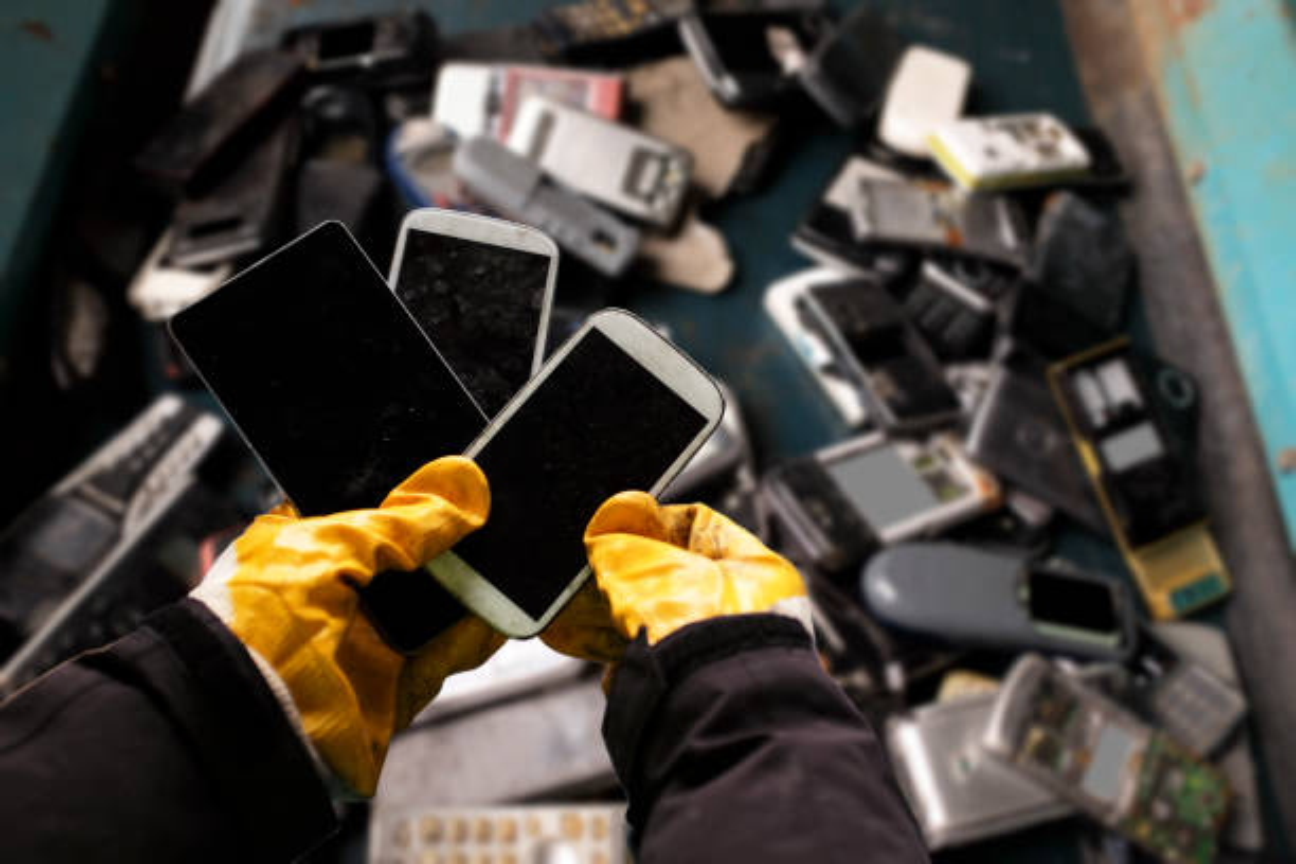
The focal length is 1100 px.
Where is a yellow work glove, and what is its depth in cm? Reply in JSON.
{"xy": [329, 619], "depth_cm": 43.8}
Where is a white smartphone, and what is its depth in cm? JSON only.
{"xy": [574, 462], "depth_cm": 48.0}
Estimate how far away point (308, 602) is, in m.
0.43
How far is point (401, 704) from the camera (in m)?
0.48
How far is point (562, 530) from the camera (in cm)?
47.7
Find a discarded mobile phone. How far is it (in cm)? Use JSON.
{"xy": [335, 392], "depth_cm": 48.1}
